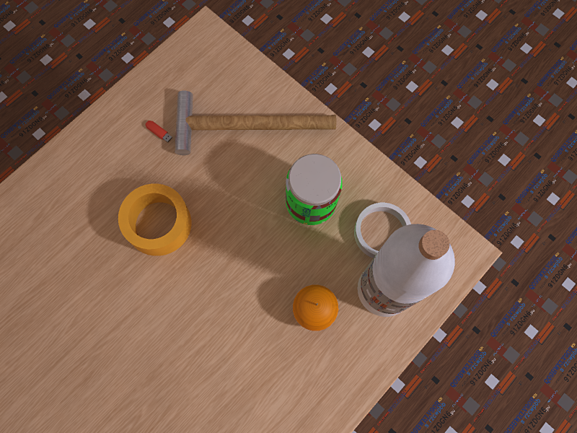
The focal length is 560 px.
Depth estimate for the jar @ x=313, y=189, please.
a. 1380 millimeters
b. 832 millimeters
c. 302 millimeters
d. 502 millimeters

b

Camera-wise, pixel x=128, y=196 or the bottle @ x=406, y=270, which is closer?
a. pixel x=128, y=196
b. the bottle @ x=406, y=270

b

Tell me the distance between the camera and pixel x=311, y=115.
a. 531 millimeters
b. 971 millimeters

b

Which one is deeper in the image, pixel x=56, y=23 or pixel x=190, y=137?
a. pixel x=56, y=23
b. pixel x=190, y=137

a

